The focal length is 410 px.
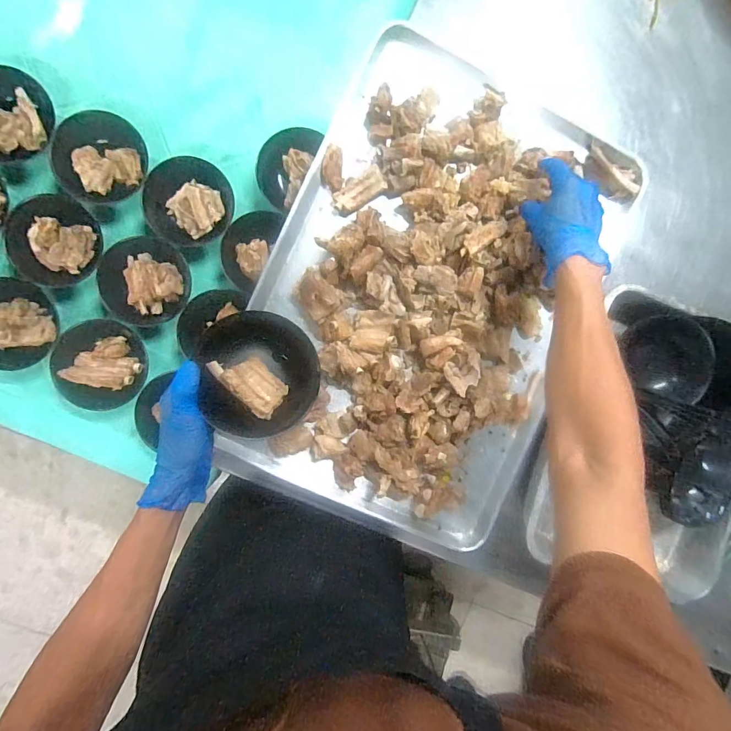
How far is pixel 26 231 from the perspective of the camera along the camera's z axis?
624 mm

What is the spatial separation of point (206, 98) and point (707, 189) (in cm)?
84.6

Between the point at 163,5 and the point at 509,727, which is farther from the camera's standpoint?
the point at 163,5

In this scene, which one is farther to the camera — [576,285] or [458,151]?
[458,151]

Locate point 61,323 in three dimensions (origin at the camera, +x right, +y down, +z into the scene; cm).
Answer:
(-48.3, -6.6, 64.8)

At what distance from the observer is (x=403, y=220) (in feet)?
2.007

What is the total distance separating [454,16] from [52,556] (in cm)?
173.1

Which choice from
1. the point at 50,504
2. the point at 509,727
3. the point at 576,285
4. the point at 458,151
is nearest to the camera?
the point at 509,727

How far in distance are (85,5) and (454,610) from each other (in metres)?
1.836

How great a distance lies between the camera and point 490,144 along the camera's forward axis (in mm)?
587

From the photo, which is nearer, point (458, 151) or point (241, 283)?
point (458, 151)

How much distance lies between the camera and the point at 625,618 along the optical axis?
9.91 inches

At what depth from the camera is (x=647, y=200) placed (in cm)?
64.4

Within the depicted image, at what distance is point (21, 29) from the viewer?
65.0cm

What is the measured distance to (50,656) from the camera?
357 millimetres

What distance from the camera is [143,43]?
0.684 m

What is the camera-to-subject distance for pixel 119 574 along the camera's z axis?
0.383m

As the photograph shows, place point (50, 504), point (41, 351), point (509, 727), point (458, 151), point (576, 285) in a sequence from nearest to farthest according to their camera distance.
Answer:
point (509, 727) < point (576, 285) < point (458, 151) < point (41, 351) < point (50, 504)

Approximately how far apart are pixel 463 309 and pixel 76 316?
614 mm

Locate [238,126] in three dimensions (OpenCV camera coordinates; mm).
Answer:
(-221, -413, 706)

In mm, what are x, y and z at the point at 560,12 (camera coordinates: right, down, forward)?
(295, -533, 616)

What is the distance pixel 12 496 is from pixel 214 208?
121.5 centimetres

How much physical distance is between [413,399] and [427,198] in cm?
28.4
